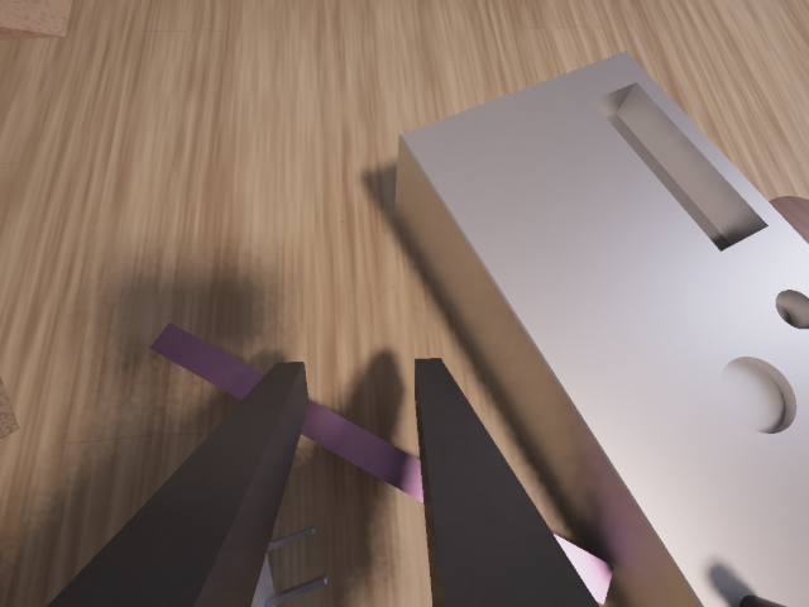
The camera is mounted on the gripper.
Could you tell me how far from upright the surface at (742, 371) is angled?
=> ~90 degrees
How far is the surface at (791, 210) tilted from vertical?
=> ~90 degrees
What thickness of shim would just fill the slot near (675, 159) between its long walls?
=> ~19 millimeters
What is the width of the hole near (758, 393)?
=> ~19 millimeters
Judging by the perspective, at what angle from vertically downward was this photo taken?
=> ~21 degrees
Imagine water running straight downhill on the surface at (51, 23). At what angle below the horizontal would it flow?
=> ~15 degrees
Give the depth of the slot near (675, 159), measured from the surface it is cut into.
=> ~13 millimeters
